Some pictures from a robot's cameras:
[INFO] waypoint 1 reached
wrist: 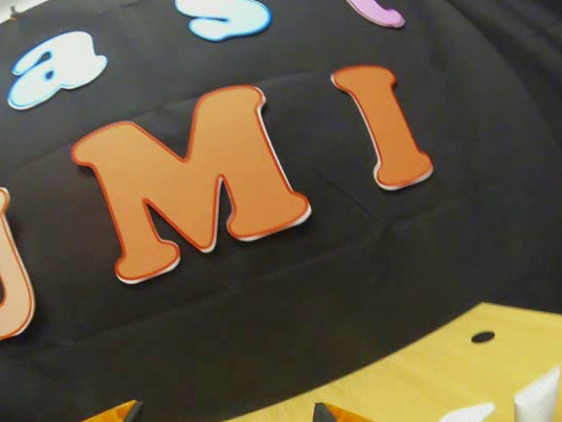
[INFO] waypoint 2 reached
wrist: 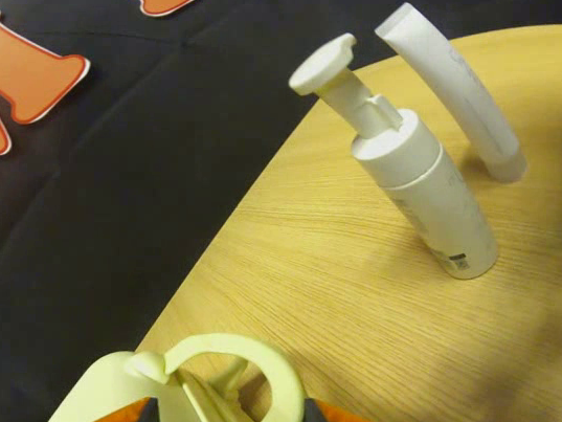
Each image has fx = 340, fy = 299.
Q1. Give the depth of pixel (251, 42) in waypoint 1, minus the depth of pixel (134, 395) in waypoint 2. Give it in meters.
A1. 0.490m.

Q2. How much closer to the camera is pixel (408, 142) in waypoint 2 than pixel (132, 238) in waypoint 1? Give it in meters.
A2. 0.416m.

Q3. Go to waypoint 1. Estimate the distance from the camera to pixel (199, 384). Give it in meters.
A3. 0.567m.

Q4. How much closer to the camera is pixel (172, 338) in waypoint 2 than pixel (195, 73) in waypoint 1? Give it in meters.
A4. 0.154m.

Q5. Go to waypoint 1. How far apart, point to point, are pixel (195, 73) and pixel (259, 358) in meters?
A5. 0.664m.

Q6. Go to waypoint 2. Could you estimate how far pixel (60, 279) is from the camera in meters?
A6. 0.469m.

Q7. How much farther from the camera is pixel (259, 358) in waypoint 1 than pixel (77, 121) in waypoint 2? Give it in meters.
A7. 0.130m.

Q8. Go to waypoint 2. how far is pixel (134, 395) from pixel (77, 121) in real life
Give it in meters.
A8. 0.490m.

